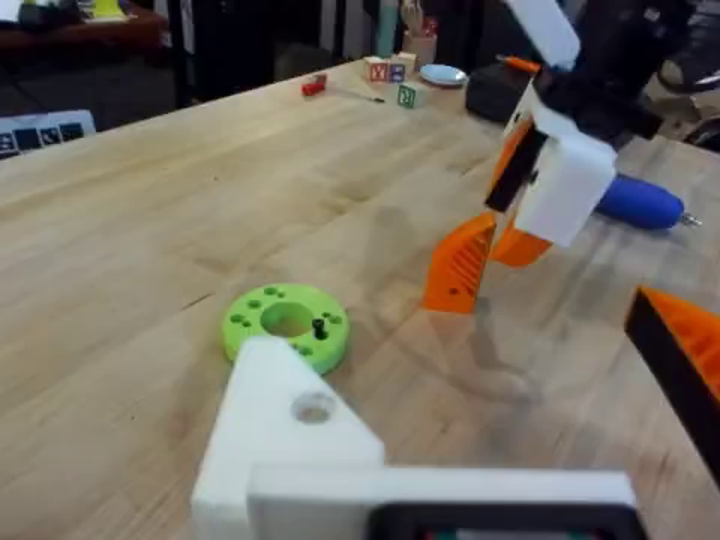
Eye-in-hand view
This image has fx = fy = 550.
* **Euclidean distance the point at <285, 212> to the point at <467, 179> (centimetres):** 23.2
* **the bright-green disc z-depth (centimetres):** 40.6
